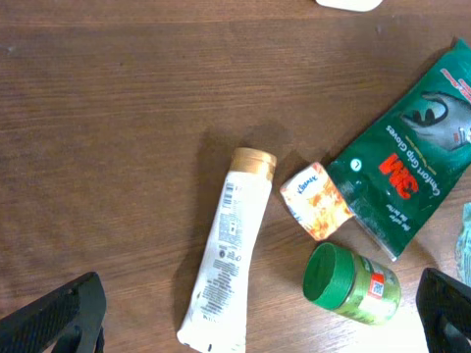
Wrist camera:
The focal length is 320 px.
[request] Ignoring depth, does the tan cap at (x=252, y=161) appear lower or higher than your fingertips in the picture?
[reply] higher
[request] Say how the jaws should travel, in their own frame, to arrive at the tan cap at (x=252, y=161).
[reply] left 1.0 centimetres, down 5.5 centimetres and forward 22.6 centimetres
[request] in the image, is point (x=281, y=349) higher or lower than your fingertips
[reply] lower
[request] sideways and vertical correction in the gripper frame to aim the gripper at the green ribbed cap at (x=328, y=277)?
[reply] right 6.6 centimetres and down 15.8 centimetres
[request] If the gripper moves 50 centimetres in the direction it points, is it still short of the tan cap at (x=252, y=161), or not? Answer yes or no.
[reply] no
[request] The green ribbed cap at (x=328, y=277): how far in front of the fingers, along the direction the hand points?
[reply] approx. 17.0 centimetres
